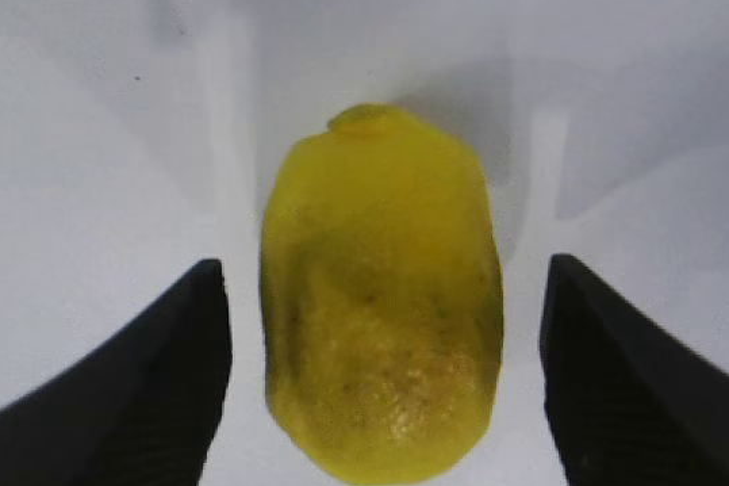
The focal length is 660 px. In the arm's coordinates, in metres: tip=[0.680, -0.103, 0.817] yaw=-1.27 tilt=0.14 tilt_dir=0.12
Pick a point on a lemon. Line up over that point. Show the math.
Lemon: pixel (380, 329)
Where the gripper would land: (383, 303)
Error right in the picture ≈ -0.002 m
Error up in the picture ≈ 0.007 m (as if seen from straight overhead; perspective puts the point's pixel below the landing spot)
Picture right, in the arm's axes = (cos(yaw), sin(yaw)) = (cos(-1.27), sin(-1.27)) = (0.296, -0.955)
Picture up, in the arm's axes = (-sin(yaw), cos(yaw)) = (0.955, 0.296)
Move = error right × picture right + error up × picture up = -0.002 × (0.296, -0.955) + 0.007 × (0.955, 0.296) = (0.006, 0.004) m
Goal = tip + move = (0.680, -0.103) + (0.006, 0.004) = (0.686, -0.099) m
Length of the move = √(0.006² + 0.004²) = 0.007 m
Lined up to begin with (within 0.02 m)? 0.007 < 0.02, so yes
